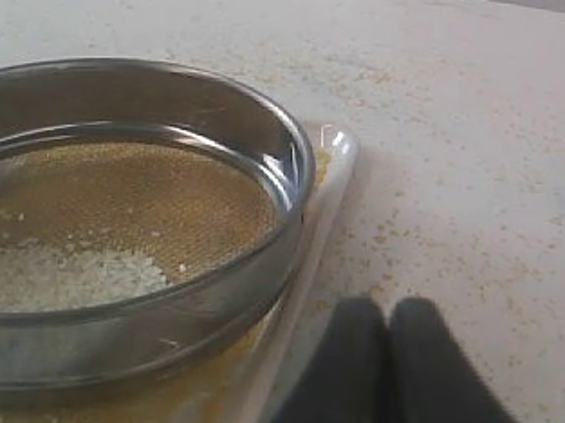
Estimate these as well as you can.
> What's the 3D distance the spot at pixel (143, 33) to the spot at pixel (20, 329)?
39.1 centimeters
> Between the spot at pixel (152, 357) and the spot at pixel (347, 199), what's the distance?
16.3 centimeters
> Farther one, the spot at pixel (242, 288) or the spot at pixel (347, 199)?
the spot at pixel (347, 199)
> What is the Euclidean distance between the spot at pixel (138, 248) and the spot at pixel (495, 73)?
30.4 centimeters
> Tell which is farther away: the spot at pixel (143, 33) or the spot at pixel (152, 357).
the spot at pixel (143, 33)
